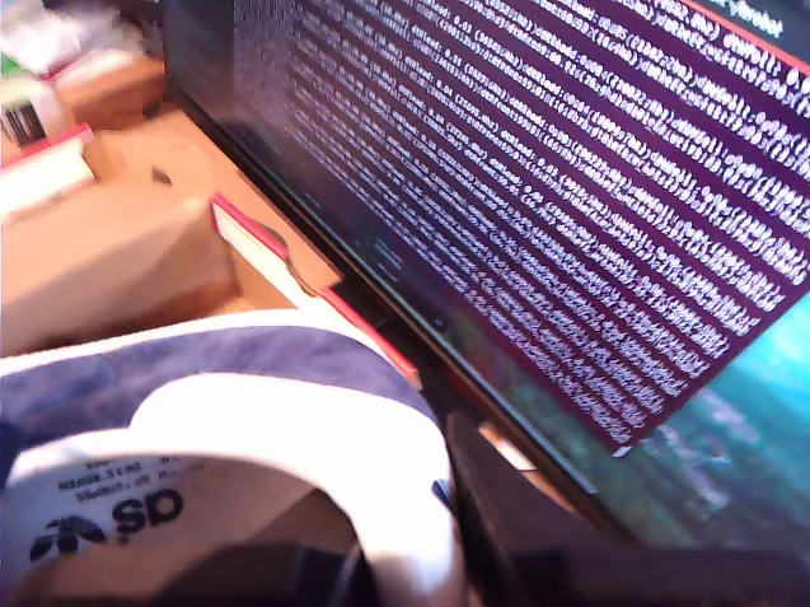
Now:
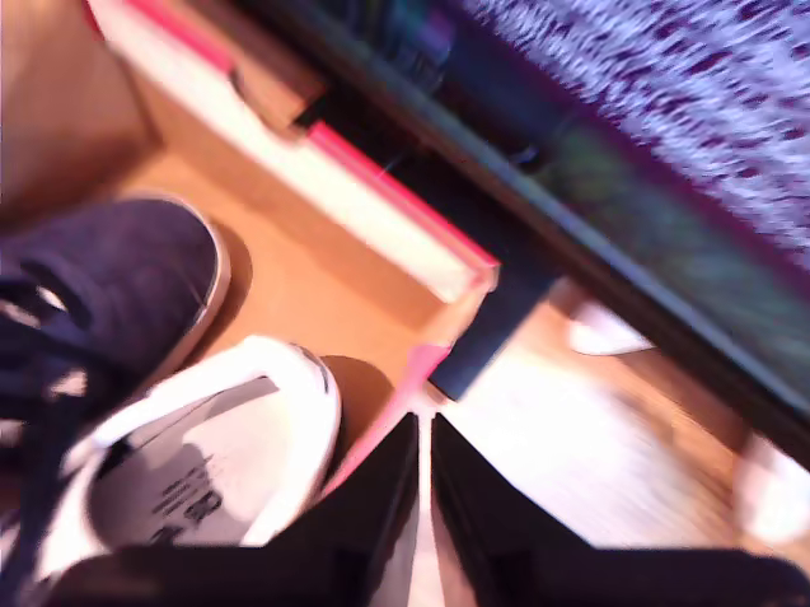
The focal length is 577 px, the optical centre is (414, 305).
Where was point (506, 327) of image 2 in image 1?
hidden
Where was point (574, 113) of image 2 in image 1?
[456, 301]
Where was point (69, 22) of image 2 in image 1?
[204, 223]
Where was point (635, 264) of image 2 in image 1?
[494, 389]
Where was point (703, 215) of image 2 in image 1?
[517, 362]
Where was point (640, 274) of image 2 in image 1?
[498, 395]
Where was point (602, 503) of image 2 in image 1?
hidden
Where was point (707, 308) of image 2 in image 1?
[531, 418]
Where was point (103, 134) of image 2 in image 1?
[206, 283]
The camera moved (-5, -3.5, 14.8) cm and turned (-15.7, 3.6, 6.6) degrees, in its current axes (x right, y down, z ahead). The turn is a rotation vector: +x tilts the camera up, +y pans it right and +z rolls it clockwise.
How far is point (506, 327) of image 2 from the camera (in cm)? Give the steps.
Match in image 1: hidden, so can't triangulate
Estimated depth ≈ 32.4 cm
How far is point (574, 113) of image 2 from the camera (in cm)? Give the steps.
Match in image 1: (456, 301)
Lens distortion: small
Corrected for the turn = (456, 301) rotated by (15.7, -3.6, -6.6) degrees = (410, 136)
Disparity in x = 410 - 574 = -164 px
Pixels from centre = 410 - 414 = -4 px
Depth = (focal length · move right - pixels from centre · move ahead) / disparity = (577 · (-5) - (-4) · 14.8) / (-164) = (-2885 - (-59.2)) / (-164) = -2825.8 / (-164) = 17.2 cm
